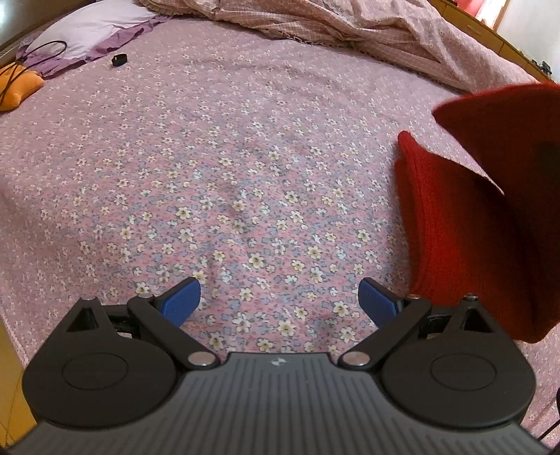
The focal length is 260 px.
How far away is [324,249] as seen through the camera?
0.205 metres

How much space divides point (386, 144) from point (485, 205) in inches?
5.71

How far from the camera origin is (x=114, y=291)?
6.45 inches

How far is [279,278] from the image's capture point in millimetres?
186

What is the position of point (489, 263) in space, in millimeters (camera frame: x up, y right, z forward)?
(-39, 186, 177)

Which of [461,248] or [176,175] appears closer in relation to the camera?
[461,248]

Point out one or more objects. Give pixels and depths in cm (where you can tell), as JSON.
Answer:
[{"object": "lilac pillow", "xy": [87, 31]}, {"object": "crumpled pink quilt", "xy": [350, 27], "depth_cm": 44.2}, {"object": "orange cushion", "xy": [17, 87]}, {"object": "floral bedsheet", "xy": [228, 157], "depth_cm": 24.4}]

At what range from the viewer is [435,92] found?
46.0cm

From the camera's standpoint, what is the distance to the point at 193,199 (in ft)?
0.691

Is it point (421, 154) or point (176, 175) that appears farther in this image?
point (421, 154)

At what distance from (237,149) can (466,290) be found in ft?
0.802

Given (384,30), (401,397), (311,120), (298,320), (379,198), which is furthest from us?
(384,30)

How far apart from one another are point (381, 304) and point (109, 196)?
224mm

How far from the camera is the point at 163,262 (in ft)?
0.584

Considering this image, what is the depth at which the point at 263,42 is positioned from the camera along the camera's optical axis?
44.0 cm

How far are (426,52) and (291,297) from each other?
61.5 centimetres

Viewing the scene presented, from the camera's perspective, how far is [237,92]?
12.33 inches

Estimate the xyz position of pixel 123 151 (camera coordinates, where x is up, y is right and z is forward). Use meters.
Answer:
(0.071, -0.162, 0.228)
